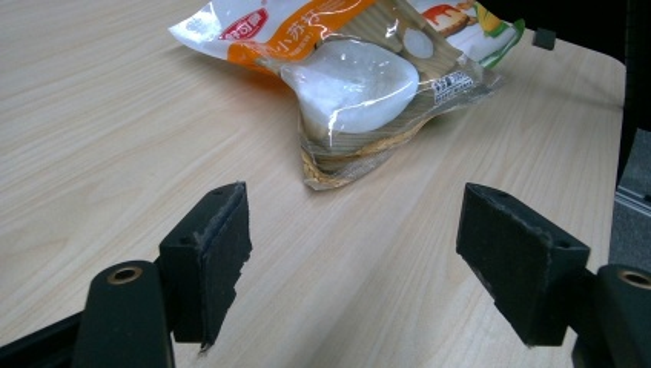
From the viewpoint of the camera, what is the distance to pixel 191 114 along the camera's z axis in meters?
0.234

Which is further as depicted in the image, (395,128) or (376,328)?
(395,128)

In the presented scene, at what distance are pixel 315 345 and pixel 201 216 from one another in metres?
0.095

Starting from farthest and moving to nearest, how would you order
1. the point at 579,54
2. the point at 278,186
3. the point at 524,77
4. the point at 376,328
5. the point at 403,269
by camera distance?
the point at 579,54
the point at 524,77
the point at 278,186
the point at 403,269
the point at 376,328

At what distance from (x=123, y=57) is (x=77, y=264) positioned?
0.187 m

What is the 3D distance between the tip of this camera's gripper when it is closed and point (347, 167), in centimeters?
9.3

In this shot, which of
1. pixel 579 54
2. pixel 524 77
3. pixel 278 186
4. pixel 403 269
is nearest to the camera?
pixel 403 269

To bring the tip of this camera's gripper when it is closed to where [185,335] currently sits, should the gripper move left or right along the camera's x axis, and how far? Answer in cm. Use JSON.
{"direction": "left", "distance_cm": 4.0}

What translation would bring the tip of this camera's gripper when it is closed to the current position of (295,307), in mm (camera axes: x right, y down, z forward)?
(-24, 50, 42)

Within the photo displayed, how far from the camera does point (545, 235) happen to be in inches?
2.80

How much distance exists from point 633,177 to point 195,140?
1.461m

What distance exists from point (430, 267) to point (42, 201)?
21.1 cm

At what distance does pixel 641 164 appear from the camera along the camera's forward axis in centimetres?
117.4

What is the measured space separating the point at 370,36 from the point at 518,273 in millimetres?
208

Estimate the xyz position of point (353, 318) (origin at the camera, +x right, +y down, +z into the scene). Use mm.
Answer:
(13, 62, 154)

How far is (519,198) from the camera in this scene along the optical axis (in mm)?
210

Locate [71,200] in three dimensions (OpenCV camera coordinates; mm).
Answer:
(-139, 9, 181)

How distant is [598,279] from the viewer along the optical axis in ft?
0.211

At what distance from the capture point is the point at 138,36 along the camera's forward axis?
29.4 cm

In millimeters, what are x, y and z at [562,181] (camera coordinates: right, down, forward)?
(161, -2, 224)

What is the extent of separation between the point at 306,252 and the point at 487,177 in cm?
13.3

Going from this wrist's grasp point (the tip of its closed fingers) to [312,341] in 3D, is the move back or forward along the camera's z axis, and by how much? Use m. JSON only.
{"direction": "forward", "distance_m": 0.032}

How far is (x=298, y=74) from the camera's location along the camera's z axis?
0.211 m

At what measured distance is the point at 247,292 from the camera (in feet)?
0.517

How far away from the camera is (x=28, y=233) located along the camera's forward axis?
16.6cm

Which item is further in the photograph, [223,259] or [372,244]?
[372,244]

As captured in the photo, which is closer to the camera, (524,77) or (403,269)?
(403,269)
